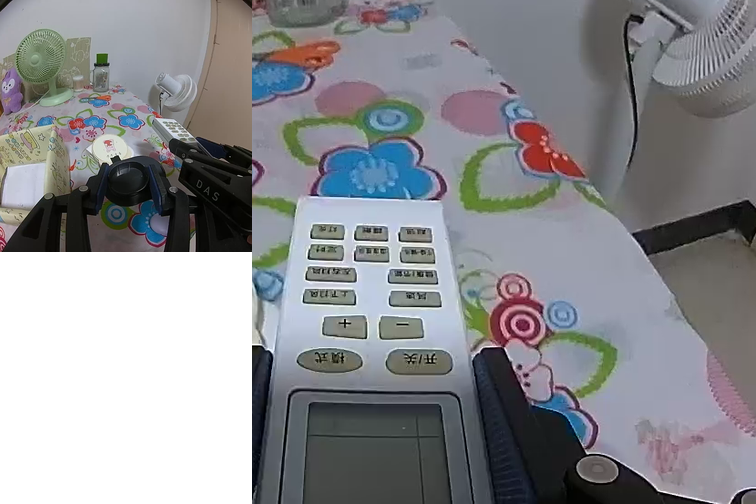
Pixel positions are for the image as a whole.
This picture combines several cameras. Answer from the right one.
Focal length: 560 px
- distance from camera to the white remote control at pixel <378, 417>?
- About 10.3 cm.
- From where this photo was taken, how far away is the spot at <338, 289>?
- About 12.7 cm.
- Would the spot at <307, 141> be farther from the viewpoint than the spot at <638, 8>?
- No.
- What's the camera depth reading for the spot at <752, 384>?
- About 110.9 cm.
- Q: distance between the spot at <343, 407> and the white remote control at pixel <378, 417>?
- About 0.7 cm.
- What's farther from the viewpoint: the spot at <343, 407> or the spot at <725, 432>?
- The spot at <725, 432>.
